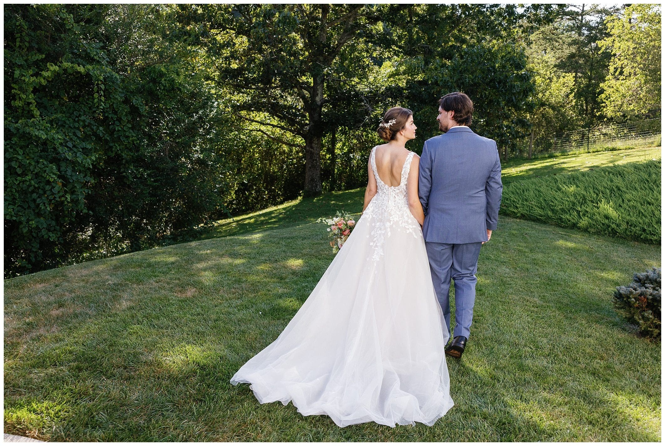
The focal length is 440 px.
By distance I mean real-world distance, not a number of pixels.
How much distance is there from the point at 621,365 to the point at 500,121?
30.0ft

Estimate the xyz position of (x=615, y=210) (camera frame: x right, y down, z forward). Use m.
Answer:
(5.81, -0.26, 9.10)

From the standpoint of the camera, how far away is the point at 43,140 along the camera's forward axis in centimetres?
689

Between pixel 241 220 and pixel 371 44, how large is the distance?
7103mm

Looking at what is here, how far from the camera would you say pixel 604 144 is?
72.0ft

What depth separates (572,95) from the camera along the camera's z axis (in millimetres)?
25266

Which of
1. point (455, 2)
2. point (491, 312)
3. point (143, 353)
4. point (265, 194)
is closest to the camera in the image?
point (143, 353)

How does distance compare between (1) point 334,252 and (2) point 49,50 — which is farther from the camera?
(2) point 49,50

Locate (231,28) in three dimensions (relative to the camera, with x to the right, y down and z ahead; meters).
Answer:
(-2.93, -5.65, 12.88)

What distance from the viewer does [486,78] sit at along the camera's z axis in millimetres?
10805

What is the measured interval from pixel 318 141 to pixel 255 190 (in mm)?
3513

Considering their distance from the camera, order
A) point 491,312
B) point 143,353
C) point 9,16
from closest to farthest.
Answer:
point 143,353 < point 491,312 < point 9,16

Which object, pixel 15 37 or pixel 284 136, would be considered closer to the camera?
pixel 15 37

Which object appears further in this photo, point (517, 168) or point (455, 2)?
point (517, 168)

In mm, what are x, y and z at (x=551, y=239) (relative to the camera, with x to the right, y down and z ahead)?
(4189, 311, 8469)

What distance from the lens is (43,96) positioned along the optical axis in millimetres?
7273

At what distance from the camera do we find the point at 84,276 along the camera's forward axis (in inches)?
243

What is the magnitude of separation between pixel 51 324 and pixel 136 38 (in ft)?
22.0

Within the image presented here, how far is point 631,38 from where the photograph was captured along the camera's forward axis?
1895cm

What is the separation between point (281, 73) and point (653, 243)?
9763 mm

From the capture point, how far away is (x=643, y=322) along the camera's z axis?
4074mm

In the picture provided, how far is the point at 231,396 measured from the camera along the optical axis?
124 inches

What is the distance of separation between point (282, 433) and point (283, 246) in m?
5.13
